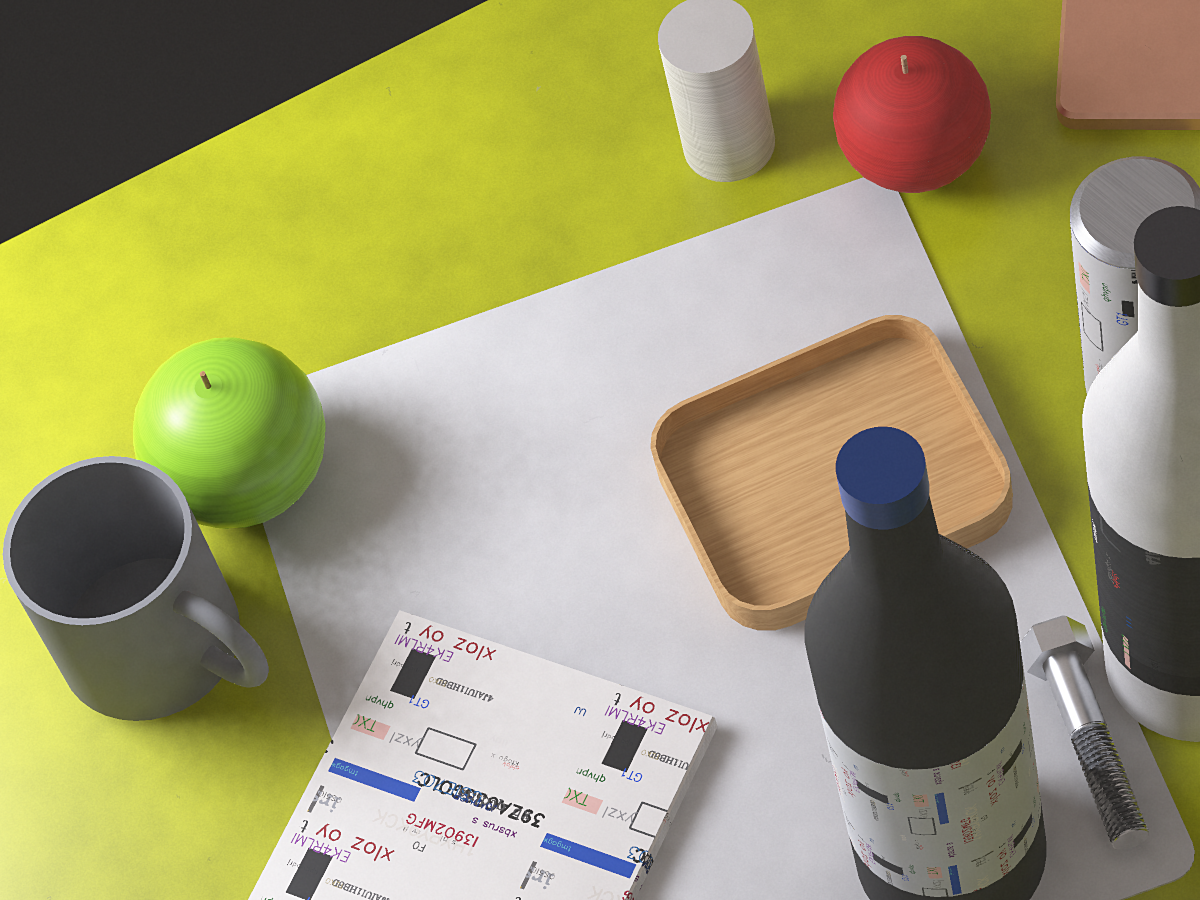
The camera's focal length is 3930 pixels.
From the lens, the surface at x=1190, y=684 is about 1.53 m away.
In camera coordinates, the bolt near x=1085, y=723 has a depth of 1.56 m.
The cylinder near x=717, y=88 has a depth from the camera of 1.69 m.
The camera sees the surface at x=234, y=232 at a depth of 1.77 m.
Measured in 3D, the distance from the surface at x=827, y=130 to the bottle near x=923, y=694 is 0.44 m.
